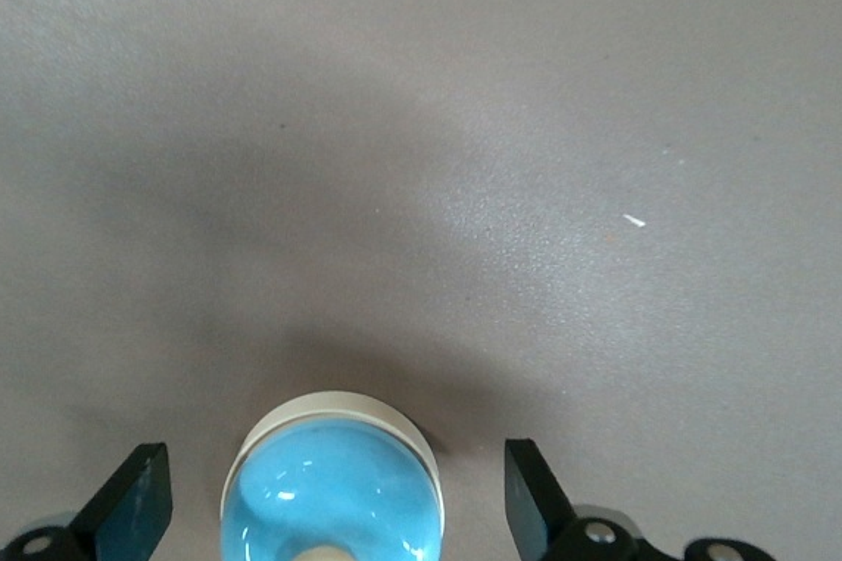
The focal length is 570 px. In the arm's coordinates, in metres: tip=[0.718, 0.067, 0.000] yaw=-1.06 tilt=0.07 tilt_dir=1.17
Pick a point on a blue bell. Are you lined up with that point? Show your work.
Blue bell: at (331, 492)
Spot straight below the gripper: (337, 451)
Error right in the picture ≈ 0.002 m
Error up in the picture ≈ 0.003 m
Picture right, in the arm's axes = (cos(yaw), sin(yaw)) = (cos(-1.06), sin(-1.06)) = (0.489, -0.872)
Picture up, in the arm's axes = (-sin(yaw), cos(yaw)) = (0.872, 0.489)
Move = error right * picture right + error up * picture up = 0.002 * (0.489, -0.872) + 0.003 * (0.872, 0.489) = (0.004, 0.000) m
Target = tip + move = (0.718, 0.067) + (0.004, 0.000) = (0.722, 0.067) m
Distance to move = sqrt(0.004^2 + 0.000^2) = 0.004 m
Lined up (within 0.02 m)? 0.004 < 0.02, so yes
